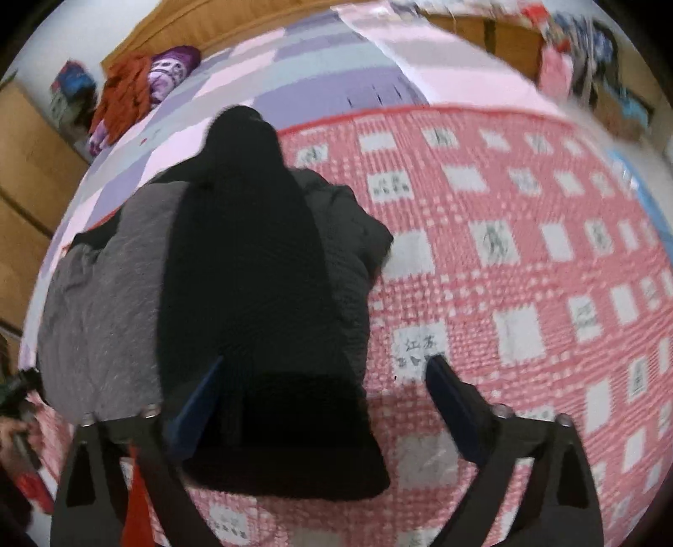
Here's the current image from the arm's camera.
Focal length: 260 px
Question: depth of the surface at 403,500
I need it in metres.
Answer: 0.128

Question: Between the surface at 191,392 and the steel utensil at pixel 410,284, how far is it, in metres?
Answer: no steel utensil in this image

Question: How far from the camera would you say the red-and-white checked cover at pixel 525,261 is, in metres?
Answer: 0.177

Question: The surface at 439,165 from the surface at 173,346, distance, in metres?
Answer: 0.287

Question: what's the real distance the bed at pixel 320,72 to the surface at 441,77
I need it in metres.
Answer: 0.268

